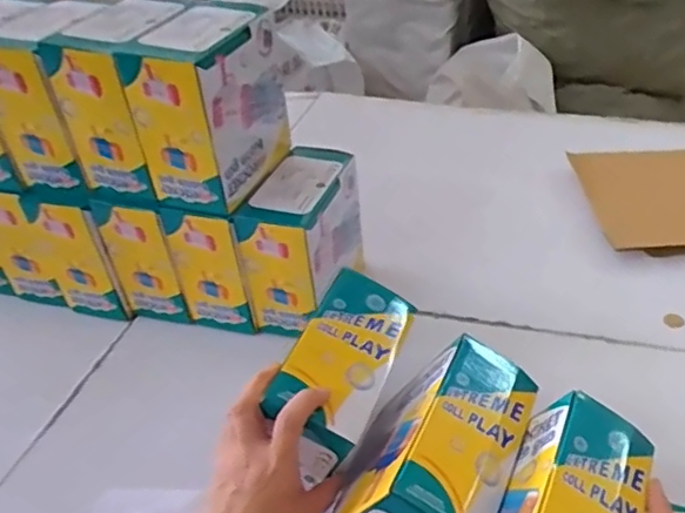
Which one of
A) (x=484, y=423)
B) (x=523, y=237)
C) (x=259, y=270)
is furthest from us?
(x=523, y=237)

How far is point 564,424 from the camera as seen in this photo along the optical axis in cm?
44.9

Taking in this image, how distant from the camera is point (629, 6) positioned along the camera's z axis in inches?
77.90

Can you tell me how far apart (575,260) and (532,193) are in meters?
0.133

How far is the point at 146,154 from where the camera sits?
0.716 meters

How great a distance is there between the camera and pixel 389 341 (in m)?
0.576

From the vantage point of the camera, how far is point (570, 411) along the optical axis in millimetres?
457

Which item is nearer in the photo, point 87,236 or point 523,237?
point 87,236

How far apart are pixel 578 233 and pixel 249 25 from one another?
51.9cm

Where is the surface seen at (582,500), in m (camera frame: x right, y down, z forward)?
(0.155, 0.159, 0.402)

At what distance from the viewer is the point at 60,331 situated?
1.100 meters

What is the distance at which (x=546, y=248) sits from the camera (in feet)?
3.039

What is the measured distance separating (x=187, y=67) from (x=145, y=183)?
158 mm

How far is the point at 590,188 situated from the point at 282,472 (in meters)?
0.762

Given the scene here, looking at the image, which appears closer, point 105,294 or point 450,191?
point 105,294

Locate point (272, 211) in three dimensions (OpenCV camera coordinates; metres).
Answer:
(-0.071, -0.046, 0.737)

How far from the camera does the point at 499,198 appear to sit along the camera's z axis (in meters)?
0.981

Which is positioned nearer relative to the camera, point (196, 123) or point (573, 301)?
point (196, 123)

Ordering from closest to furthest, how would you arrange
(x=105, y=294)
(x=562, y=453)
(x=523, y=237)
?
(x=562, y=453) < (x=105, y=294) < (x=523, y=237)

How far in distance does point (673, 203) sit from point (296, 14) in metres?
2.015

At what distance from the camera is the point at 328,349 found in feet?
1.788

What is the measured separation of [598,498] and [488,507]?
0.248 ft

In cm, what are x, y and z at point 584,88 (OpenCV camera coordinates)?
(80.5, -55.7, 216.8)
